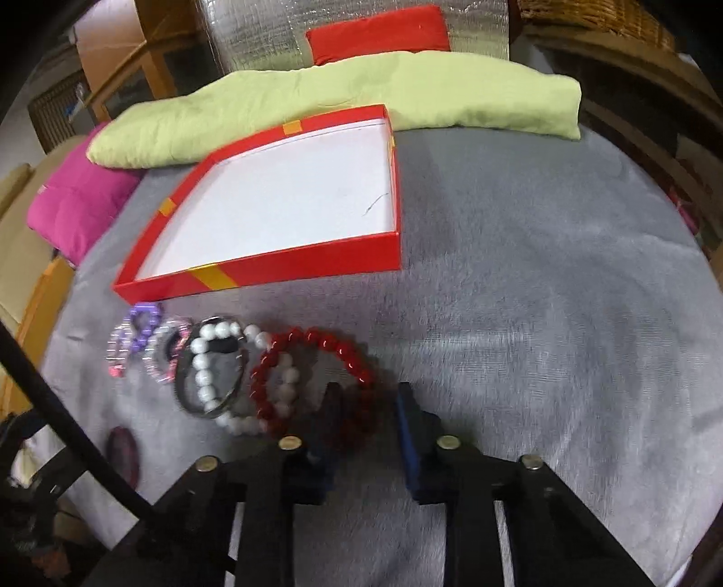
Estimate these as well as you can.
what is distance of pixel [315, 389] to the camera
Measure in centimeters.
about 13.3 centimeters
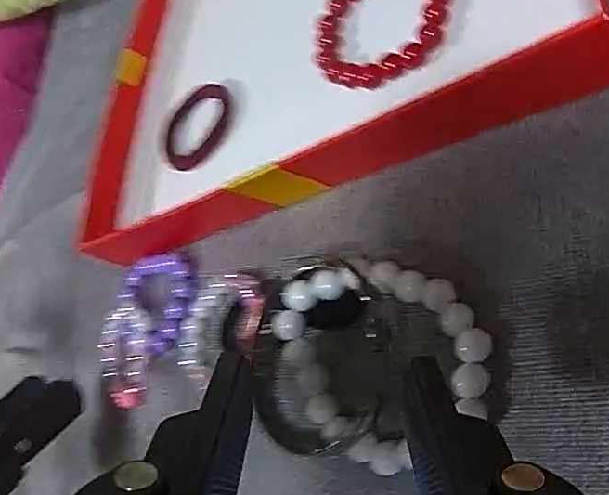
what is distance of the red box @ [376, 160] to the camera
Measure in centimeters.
about 18.6 centimeters
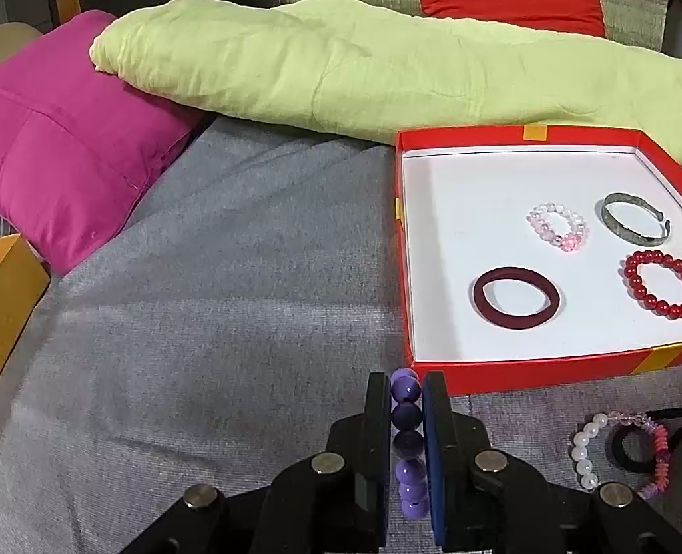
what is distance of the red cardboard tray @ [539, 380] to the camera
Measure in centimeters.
about 18.4 centimeters
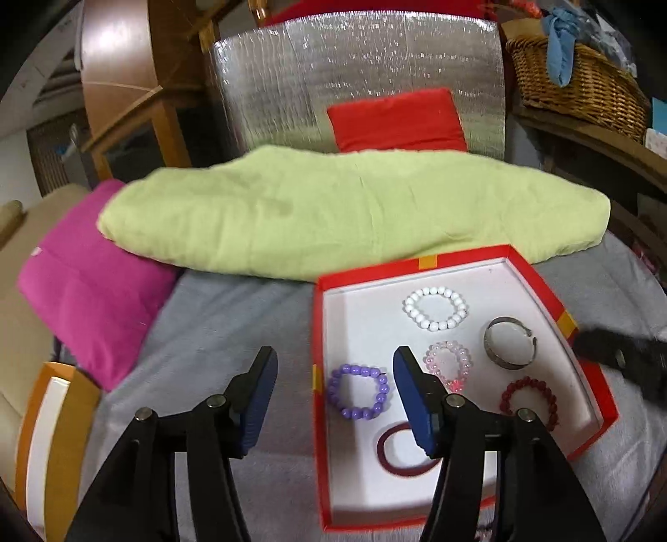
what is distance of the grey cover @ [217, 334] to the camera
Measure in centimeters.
about 29.7 centimeters
